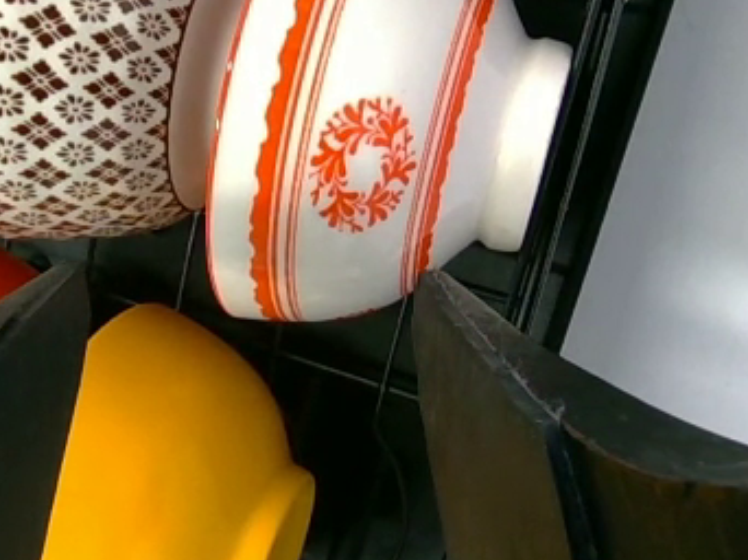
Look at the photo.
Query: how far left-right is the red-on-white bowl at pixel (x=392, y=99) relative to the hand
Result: 2.7cm right.
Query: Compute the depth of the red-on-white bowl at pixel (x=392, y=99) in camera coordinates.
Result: 16.3cm.
